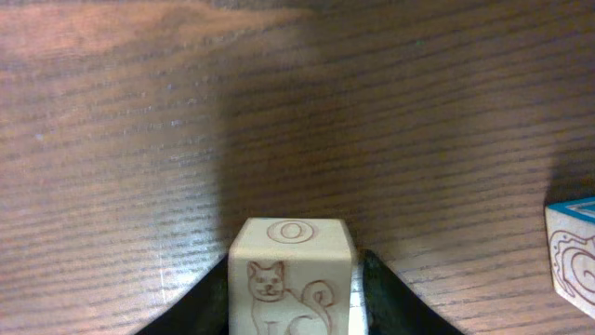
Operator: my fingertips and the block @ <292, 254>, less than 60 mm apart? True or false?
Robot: true
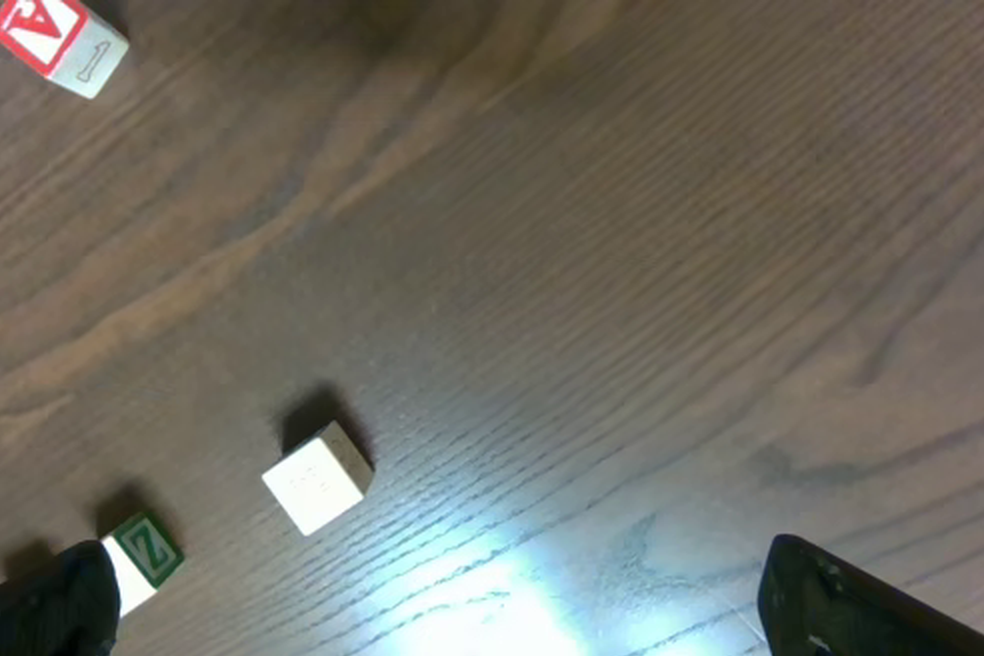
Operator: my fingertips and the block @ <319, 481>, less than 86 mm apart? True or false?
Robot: false
